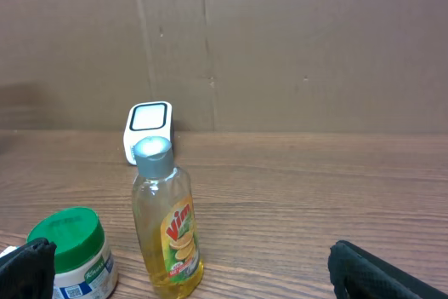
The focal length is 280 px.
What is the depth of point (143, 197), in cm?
22.5
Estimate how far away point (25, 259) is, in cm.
7.7
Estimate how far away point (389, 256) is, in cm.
29.0
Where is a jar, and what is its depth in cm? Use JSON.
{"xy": [86, 273], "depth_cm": 25.2}
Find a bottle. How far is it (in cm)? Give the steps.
Pixel: (165, 224)
Edge pixels: (135, 223), (193, 214)
Size in pixels = sqrt((193 - 135)**2 + (223 - 214)**2) = 59 px
True size ~ 5.1 cm
Depth = focal length * true size / size in pixels = 280 * 5.1 / 59 = 24.2 cm
